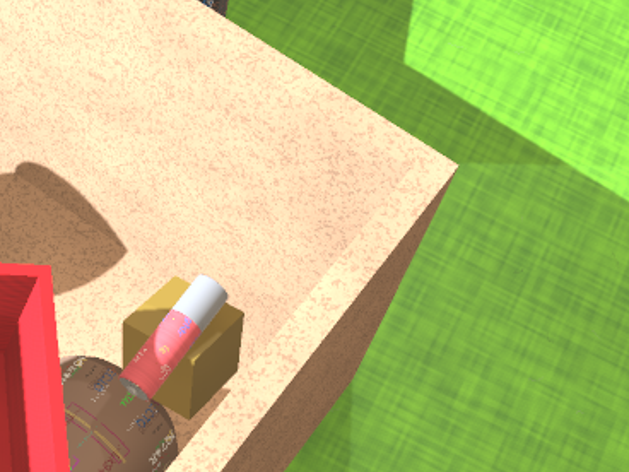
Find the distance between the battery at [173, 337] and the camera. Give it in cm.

Approx. 43.0 cm.

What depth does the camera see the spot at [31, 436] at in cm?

Approx. 39.9 cm.

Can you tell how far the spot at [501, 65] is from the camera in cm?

Approx. 69.7 cm.

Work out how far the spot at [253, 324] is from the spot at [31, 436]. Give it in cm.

Approx. 17.3 cm.

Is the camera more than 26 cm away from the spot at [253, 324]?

Yes.

